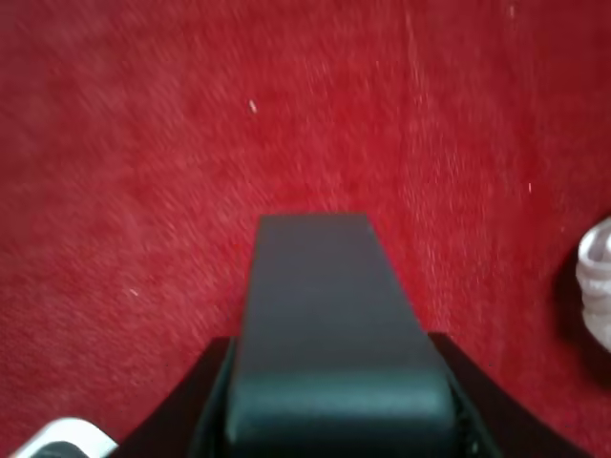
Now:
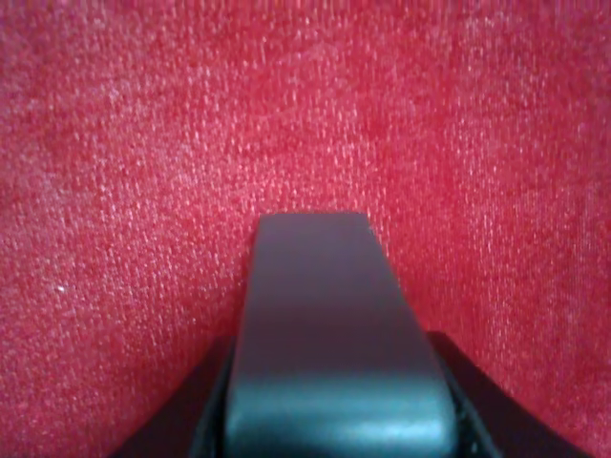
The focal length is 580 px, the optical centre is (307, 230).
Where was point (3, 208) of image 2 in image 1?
[101, 237]
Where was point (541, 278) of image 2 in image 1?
[471, 291]
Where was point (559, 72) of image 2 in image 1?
[473, 151]
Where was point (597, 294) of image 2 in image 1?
[511, 306]
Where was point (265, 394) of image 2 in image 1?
moved
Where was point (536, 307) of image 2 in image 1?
[468, 313]
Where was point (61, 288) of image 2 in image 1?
[134, 292]
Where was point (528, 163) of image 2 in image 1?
[455, 211]
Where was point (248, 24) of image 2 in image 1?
[269, 119]
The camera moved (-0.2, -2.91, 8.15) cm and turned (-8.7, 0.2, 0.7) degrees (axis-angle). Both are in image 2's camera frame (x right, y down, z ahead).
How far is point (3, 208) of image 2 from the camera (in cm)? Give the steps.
Same point in image 1: (101, 237)
Lens distortion: small
Without the rotation = (101, 237) rotated by (8.7, -0.2, -0.7) degrees = (96, 151)
Disparity in x = 96 − 3 = 93 px
Pixels from centre = 96 − 307 = -211 px
Depth = (focal length × move right − pixels from centre × move ahead) / disparity = (580 × (-0.2) − (-211) × 8.15) / 93 = (-116 − (-1719.65)) / 93 = 1603.65 / 93 = 17.2 cm
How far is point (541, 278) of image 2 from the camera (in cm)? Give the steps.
Same point in image 1: (471, 291)
Lens distortion: small
Without the rotation = (471, 291) rotated by (8.7, -0.2, -0.7) degrees = (468, 201)
Disparity in y = 201 − 278 = -77 px
Pixels from centre = 201 − 230 = -29 px
Depth = (focal length × move down − pixels from centre × move ahead) / disparity = (580 × (-2.91) − (-29) × 8.15) / (-77) = (-1687.8 − (-236.35)) / (-77) = -1451.45 / (-77) = 18.9 cm
